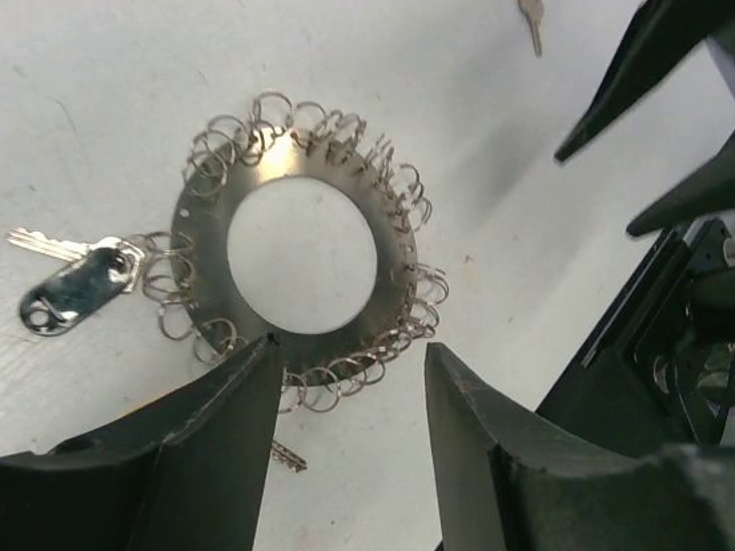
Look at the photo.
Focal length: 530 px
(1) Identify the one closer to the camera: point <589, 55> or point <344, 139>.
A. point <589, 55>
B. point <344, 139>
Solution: B
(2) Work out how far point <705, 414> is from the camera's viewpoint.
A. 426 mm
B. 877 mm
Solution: A
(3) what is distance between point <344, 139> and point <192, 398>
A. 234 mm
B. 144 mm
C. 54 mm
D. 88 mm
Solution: A
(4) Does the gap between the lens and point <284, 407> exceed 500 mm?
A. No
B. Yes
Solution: A
